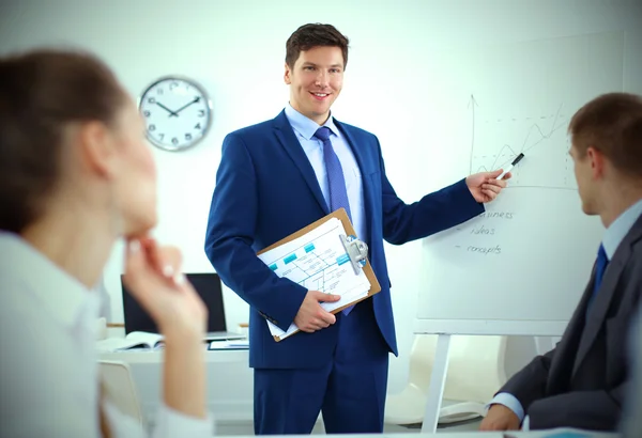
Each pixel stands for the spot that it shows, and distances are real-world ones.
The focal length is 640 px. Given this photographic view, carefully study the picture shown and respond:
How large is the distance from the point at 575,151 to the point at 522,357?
160 cm

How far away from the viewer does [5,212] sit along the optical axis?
63 centimetres

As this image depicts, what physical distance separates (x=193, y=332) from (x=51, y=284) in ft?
0.50

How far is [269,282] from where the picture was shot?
1462mm

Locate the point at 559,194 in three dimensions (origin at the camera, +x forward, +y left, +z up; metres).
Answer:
(1.81, -0.68, 0.07)

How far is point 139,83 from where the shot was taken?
3275 mm

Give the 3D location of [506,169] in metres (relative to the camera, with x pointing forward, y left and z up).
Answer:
(1.85, -0.54, 0.14)

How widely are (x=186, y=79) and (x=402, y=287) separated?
157 centimetres

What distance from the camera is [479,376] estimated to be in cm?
255

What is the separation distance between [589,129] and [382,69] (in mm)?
2365

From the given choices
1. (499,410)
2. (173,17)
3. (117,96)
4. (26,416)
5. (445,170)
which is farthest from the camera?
(173,17)

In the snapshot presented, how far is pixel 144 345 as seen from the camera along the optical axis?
7.70 ft

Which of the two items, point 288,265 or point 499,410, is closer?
point 499,410

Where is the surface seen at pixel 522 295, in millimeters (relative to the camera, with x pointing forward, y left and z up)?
(1852, -586, -222)

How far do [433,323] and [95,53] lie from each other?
57.2 inches

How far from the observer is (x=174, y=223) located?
338 cm

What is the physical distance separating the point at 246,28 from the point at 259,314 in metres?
2.18

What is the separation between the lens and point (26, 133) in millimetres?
632

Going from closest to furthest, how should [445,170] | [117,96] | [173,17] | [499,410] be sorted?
[117,96] < [499,410] < [445,170] < [173,17]

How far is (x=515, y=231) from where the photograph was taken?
184 cm

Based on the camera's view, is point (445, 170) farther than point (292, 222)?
Yes

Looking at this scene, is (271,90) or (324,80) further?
(271,90)

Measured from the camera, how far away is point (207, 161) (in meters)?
3.41
